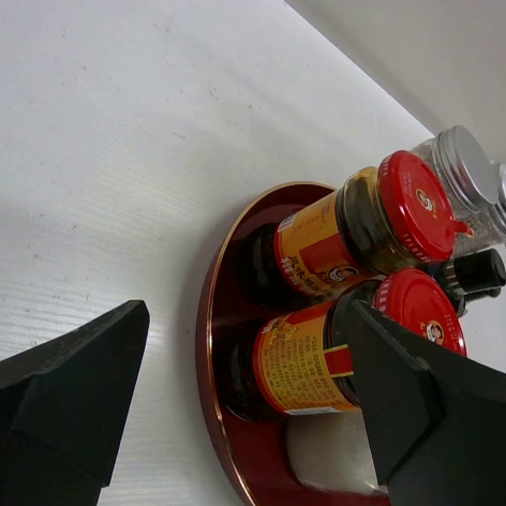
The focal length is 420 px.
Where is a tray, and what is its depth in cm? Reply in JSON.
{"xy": [250, 449], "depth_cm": 26.5}
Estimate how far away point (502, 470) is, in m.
0.06
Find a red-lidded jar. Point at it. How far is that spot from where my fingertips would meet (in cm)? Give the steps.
Where the fingertips would meet: at (244, 310), depth ~ 14.9 cm
Red-lidded jar: at (388, 222), depth ~ 21.3 cm
Ahead = object depth - fingertip depth = 21.3 - 14.9 = 6.4 cm
Right of the fingertips ~ 7.2 cm
Down from the fingertips ~ -3.8 cm
Straight-line distance = sqrt(ahead**2 + right**2 + down**2) = sqrt(6.4**2 + 7.2**2 + (-3.8)**2) = 10.4 cm
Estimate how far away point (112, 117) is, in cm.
27.8
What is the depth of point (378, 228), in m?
0.22
